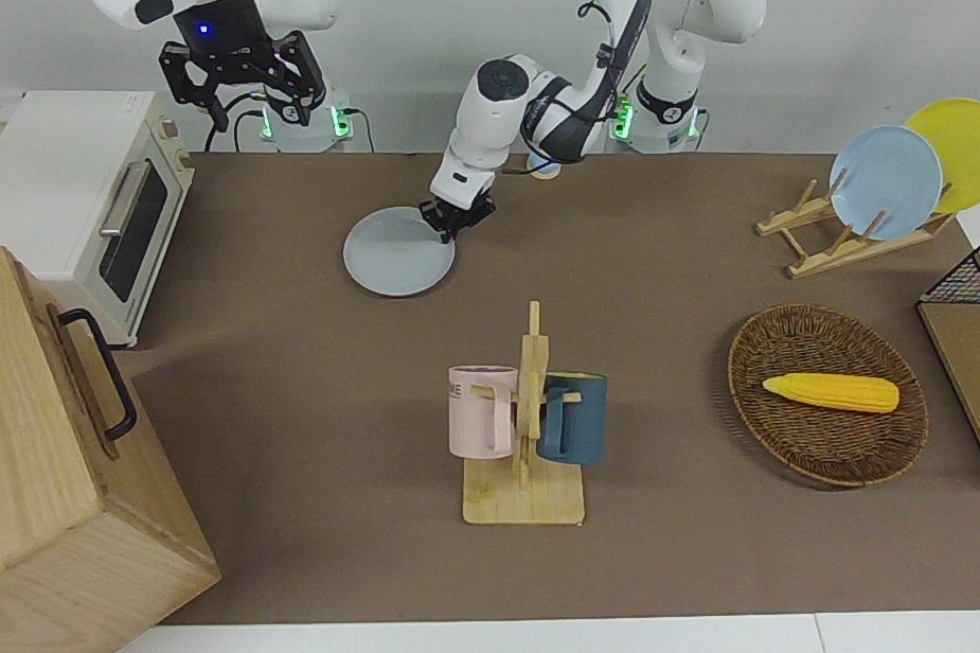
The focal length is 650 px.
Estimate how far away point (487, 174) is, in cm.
94.0
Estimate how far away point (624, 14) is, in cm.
85.4
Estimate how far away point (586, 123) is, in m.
0.89
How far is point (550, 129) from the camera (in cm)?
90.3
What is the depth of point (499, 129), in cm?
86.1
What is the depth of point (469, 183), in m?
0.93
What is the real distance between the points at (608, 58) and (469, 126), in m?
0.21
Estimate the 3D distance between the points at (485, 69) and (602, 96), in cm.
16.7
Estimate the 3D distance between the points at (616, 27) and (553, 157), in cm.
19.1
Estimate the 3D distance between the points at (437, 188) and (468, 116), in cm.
12.0
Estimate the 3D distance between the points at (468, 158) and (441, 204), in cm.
13.5
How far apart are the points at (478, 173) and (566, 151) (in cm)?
12.9
